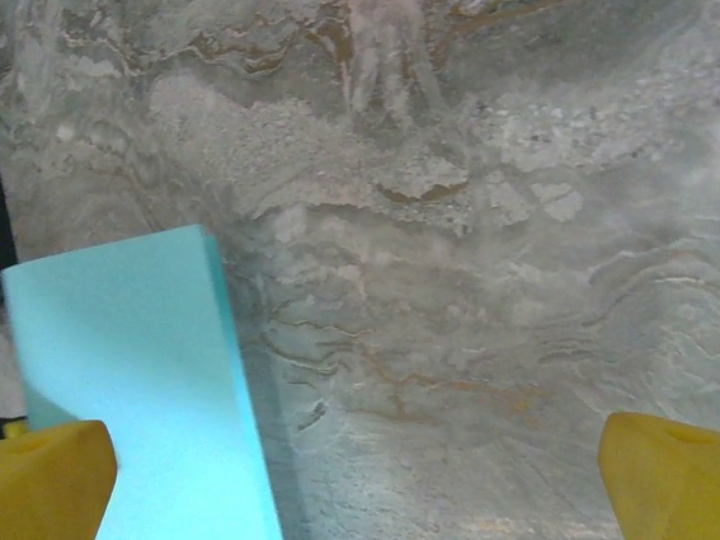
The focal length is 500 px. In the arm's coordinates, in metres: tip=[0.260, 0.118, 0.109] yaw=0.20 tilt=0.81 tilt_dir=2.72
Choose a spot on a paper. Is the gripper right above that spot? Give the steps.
Paper: pixel (135, 379)
Where the gripper would land: (542, 354)
Offset right in the picture ≈ -0.146 m
Offset up in the picture ≈ -0.016 m
Picture right, in the arm's axes = (cos(yaw), sin(yaw)) = (cos(0.20), sin(0.20)) = (0.980, 0.199)
Picture up, in the arm's axes = (-sin(yaw), cos(yaw)) = (-0.199, 0.980)
Move = offset right · picture right + offset up · picture up = -0.146 · (0.980, 0.199) + (-0.016) · (-0.199, 0.980) = (-0.140, -0.045) m
Goal = tip + move = (0.260, 0.118) + (-0.140, -0.045) = (0.120, 0.073) m
Distance to move = √((-0.140)² + (-0.045)²) = 0.147 m
Lined up (within 0.02 m)? 0.147 ≥ 0.02, so no
